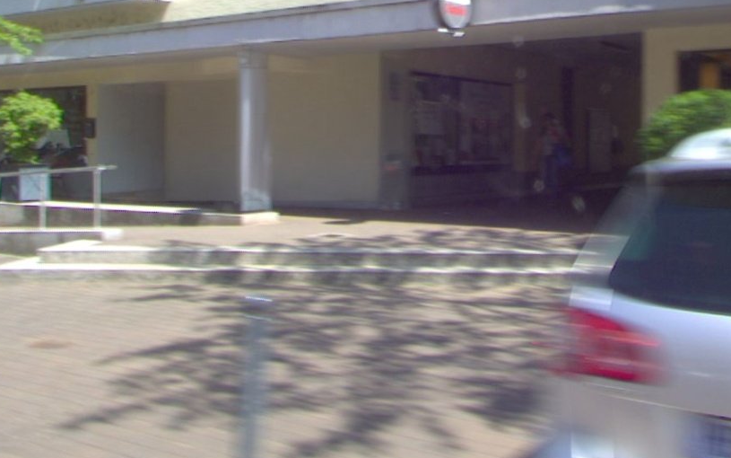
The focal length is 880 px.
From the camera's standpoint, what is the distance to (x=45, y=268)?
31.8ft

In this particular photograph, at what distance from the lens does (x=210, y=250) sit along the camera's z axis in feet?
32.4

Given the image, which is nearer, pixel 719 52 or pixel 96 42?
pixel 719 52

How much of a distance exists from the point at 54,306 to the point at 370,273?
2965 mm

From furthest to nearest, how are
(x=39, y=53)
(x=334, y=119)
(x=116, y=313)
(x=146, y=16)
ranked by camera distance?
(x=146, y=16)
(x=39, y=53)
(x=334, y=119)
(x=116, y=313)

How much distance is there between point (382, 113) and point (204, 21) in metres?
3.30

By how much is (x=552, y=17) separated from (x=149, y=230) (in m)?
6.32

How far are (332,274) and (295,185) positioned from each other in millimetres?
7473

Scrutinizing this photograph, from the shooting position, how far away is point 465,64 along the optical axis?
16619 millimetres

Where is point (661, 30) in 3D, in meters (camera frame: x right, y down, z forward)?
(4.20, -2.68, 12.02)

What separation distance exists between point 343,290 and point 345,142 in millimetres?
7886

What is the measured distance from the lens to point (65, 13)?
19.9 metres

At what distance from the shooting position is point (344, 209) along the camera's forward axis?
51.6 feet

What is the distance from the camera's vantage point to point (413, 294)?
8.66m

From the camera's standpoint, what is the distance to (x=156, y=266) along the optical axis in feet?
31.9

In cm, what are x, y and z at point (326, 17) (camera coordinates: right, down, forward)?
(-58, -305, 1310)

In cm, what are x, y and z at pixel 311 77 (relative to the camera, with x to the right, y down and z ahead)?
(-98, -267, 1612)

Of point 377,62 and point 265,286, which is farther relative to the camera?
point 377,62

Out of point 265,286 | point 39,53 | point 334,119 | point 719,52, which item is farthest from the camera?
point 39,53

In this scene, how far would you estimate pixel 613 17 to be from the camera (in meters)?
10.4

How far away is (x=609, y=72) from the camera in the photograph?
22419mm

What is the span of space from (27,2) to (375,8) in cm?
1064

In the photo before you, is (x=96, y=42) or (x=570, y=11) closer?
(x=570, y=11)
